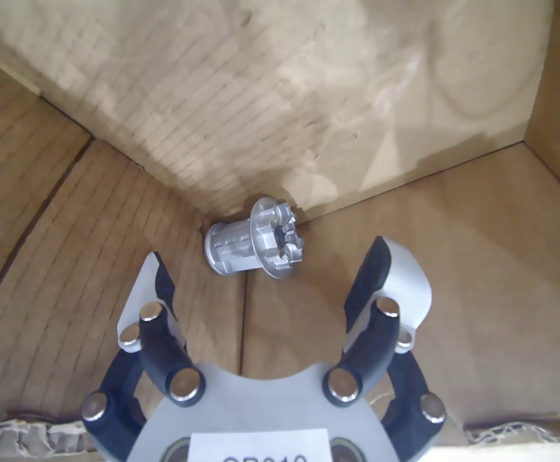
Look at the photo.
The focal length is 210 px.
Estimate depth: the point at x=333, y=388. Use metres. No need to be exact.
0.06 metres
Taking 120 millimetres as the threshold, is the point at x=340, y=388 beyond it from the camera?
No
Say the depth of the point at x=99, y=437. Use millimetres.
62 millimetres
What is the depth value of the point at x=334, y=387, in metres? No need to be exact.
0.06 metres
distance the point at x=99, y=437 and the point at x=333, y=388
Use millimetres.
73 millimetres
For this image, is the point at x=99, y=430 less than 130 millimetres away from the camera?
Yes
